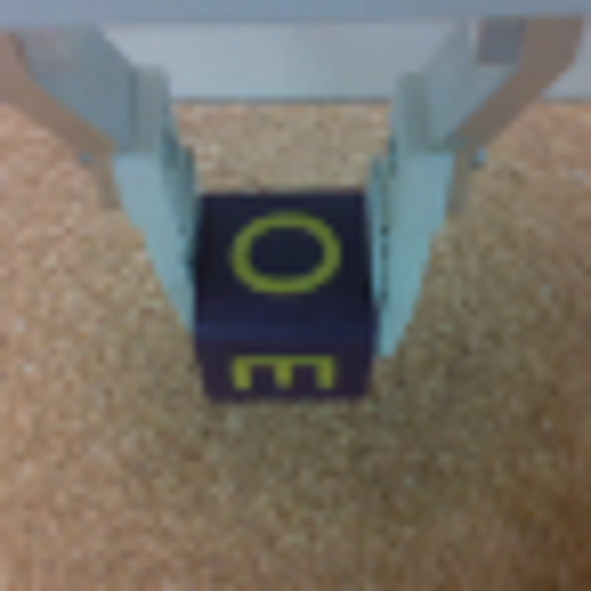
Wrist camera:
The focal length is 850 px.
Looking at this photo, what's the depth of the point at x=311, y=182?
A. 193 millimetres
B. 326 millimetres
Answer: B.
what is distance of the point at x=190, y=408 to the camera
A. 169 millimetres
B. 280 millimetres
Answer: B.
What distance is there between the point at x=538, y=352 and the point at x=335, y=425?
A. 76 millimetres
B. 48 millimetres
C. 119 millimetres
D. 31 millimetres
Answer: A.
